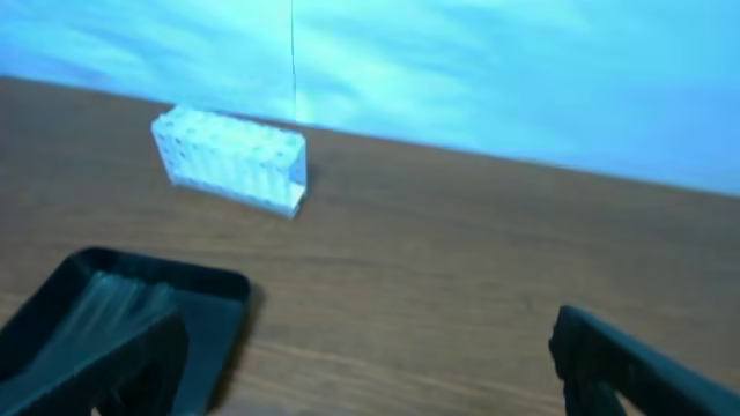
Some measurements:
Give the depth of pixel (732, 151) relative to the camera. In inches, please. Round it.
Around 22 in.

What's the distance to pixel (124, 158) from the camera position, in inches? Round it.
Pixel (124, 158) sits about 21 in away.

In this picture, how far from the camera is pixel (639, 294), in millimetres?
Roughly 453 mm from the viewpoint.

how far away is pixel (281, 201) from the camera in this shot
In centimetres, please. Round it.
Its depth is about 48 cm.

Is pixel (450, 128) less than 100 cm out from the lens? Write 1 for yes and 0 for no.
1

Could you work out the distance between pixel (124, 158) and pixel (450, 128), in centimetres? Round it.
The distance is about 49 cm.

